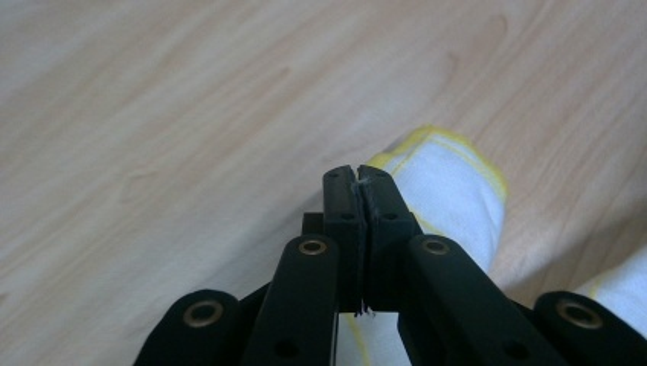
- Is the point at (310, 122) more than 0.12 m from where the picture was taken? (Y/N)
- Y
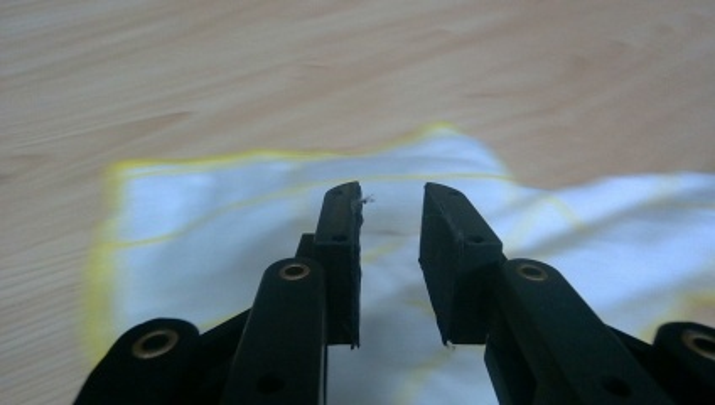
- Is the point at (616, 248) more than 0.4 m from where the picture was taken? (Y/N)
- N
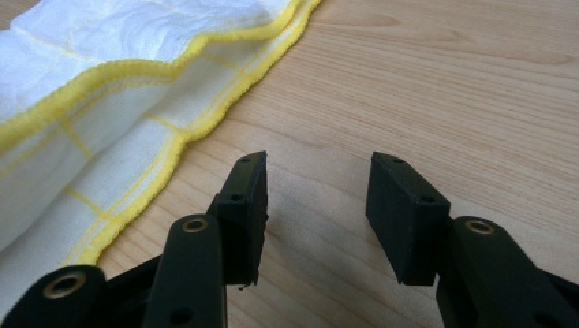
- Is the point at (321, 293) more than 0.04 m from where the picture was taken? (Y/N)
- Y
